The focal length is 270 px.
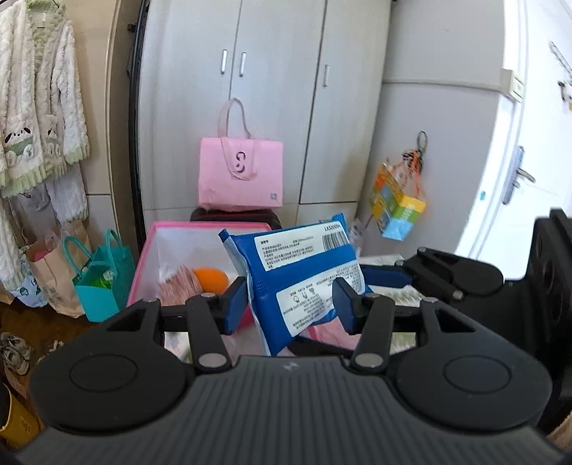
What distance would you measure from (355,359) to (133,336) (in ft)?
0.21

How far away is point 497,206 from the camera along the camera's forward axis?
2.392 feet

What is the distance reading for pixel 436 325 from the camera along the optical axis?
7.2 centimetres

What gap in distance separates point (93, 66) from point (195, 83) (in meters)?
0.48

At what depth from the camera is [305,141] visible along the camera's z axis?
3.669ft

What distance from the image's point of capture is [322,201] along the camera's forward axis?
1.29 m

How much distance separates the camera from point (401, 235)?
3.231ft

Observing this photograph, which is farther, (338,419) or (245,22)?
(245,22)

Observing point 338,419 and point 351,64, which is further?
point 351,64

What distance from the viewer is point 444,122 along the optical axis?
2.652 feet

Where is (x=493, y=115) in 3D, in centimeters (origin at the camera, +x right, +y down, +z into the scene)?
(63.1, -32.4, 59.3)

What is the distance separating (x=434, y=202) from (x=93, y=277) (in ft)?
4.37

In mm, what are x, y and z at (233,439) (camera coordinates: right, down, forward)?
(-10, 40, 36)

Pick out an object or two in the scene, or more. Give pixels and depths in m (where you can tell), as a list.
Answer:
- orange ball (210, 278): 0.359 m
- teal bag (102, 282): 0.823 m
- pink storage box (149, 250): 0.371 m
- pink tote bag (241, 175): 0.962 m
- grey wardrobe (279, 89): 0.976 m
- door (522, 142)

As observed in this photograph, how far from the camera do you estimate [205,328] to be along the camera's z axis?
77 mm

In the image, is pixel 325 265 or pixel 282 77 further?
pixel 282 77

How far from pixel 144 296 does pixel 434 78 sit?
1130mm

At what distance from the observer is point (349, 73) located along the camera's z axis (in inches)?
40.74
